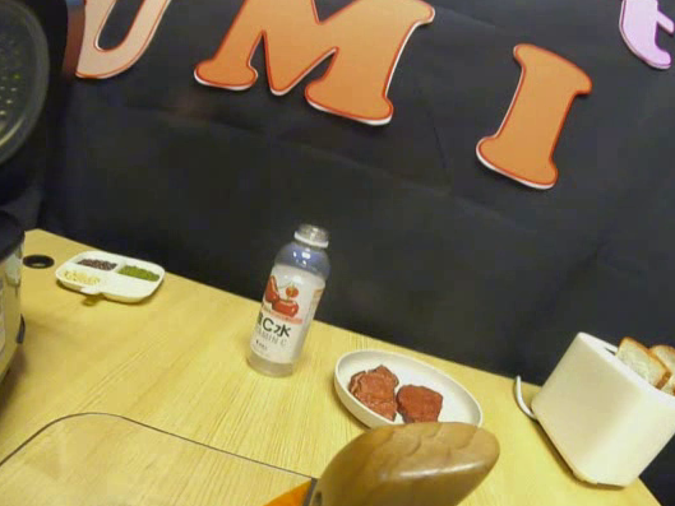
> please estimate depth for the point at [332, 56]
(Unit: cm)
63.4 cm from the camera.
> please estimate depth for the wooden spoon located at [396, 491]
(Unit: cm)
6.5 cm from the camera.
> please estimate depth for the toaster located at [609, 409]
(Unit: cm)
38.1 cm from the camera.
> please estimate depth for the table located at [179, 365]
(Unit: cm)
42.9 cm from the camera.
> please estimate depth for the point at [102, 193]
(Unit: cm)
74.8 cm from the camera.
> please estimate depth for the point at [188, 298]
(Unit: cm)
63.2 cm from the camera.
> Check if the point at [642, 340] is closer to camera than the point at [172, 371]. Answer yes or no.
no
